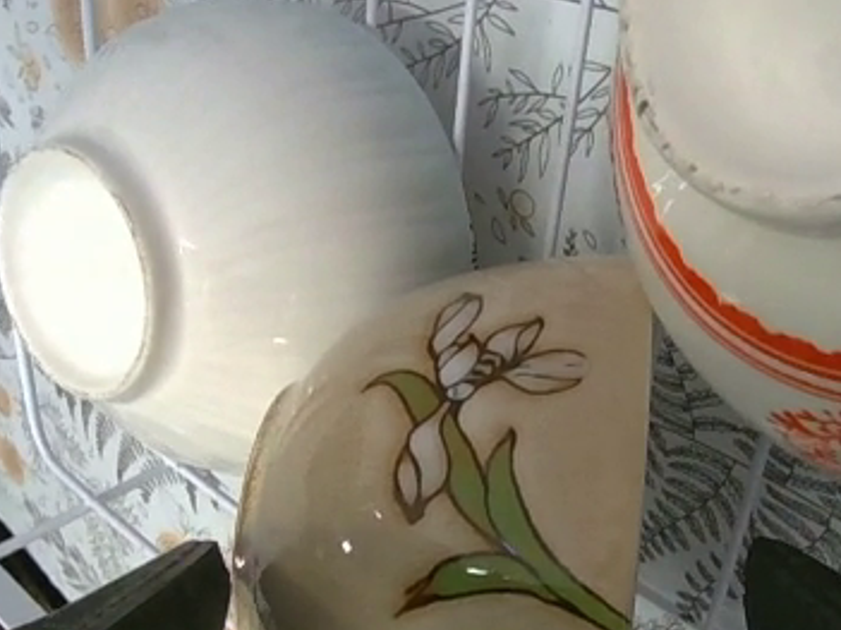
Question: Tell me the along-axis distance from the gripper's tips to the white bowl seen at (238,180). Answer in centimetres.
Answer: Approximately 8 cm.

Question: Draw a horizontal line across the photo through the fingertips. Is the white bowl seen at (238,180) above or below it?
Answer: Above.

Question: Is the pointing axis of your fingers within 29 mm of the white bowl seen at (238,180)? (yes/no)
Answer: No.

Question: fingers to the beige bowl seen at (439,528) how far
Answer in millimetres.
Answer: Approximately 22 mm.

